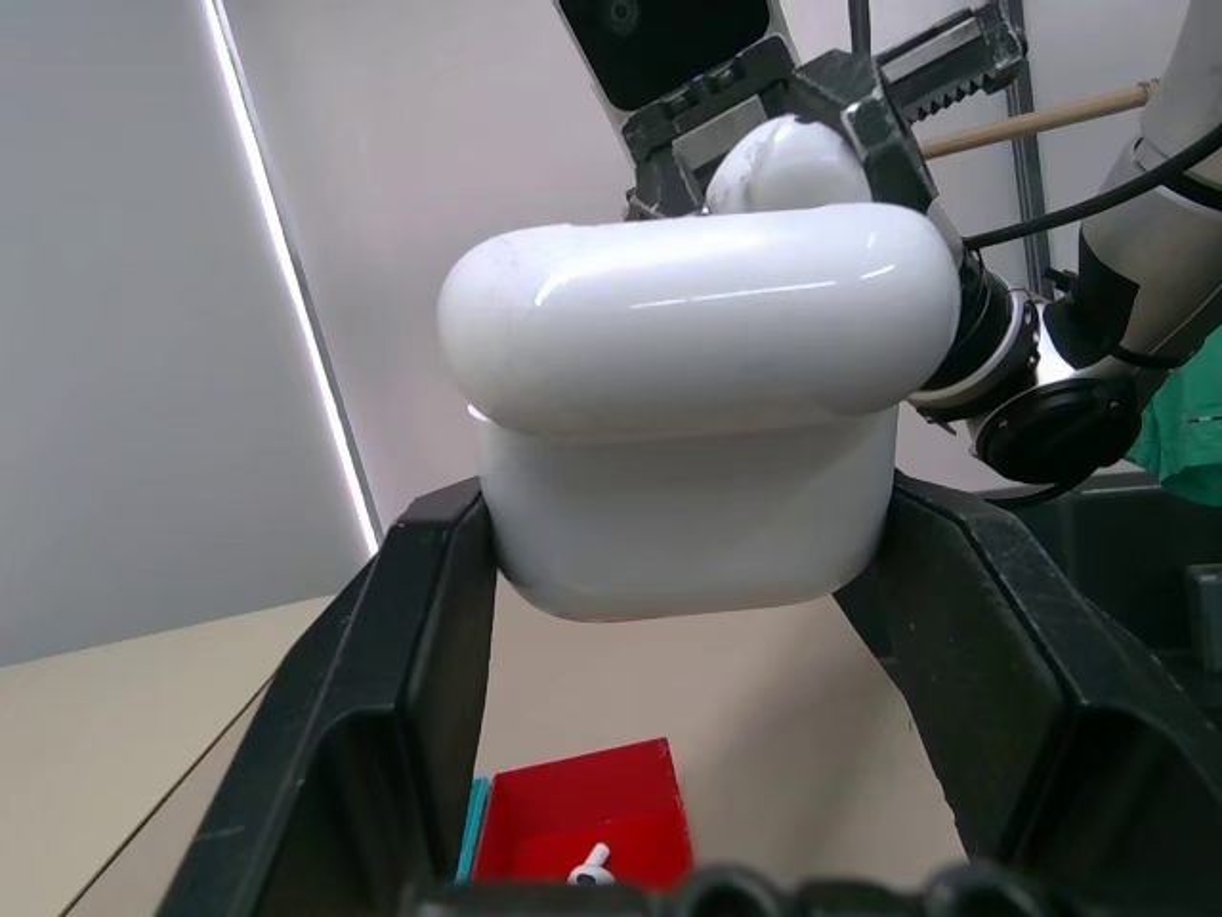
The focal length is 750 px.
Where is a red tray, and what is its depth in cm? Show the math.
Position in the image: (613, 797)
Edges: (485, 814), (684, 814)
Apparent size = 684 - 485 = 199 px
Actual size: about 7.6 cm
Depth = focal length * actual size / apparent size = 750 * 7.6 / 199 = 28.6 cm
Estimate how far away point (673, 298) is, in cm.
6.8
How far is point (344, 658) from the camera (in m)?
0.063
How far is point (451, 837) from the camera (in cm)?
6.9
